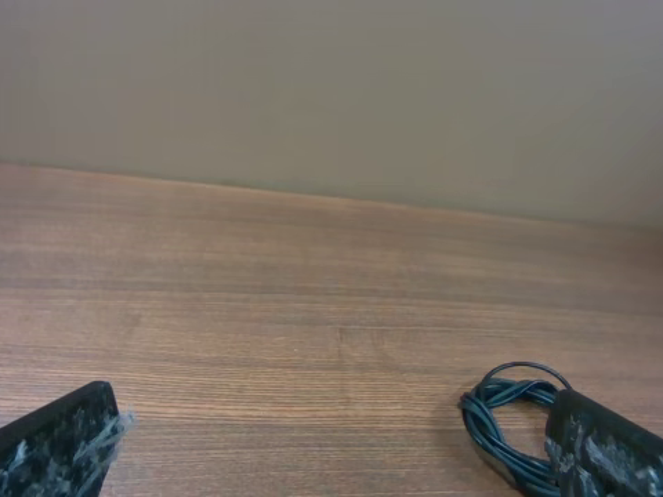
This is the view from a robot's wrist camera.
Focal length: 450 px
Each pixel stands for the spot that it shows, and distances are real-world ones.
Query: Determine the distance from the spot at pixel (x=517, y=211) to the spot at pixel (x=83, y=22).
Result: 62.7 cm.
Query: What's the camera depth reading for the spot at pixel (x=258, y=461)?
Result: 26.9 cm.
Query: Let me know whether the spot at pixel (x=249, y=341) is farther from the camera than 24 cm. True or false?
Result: True.
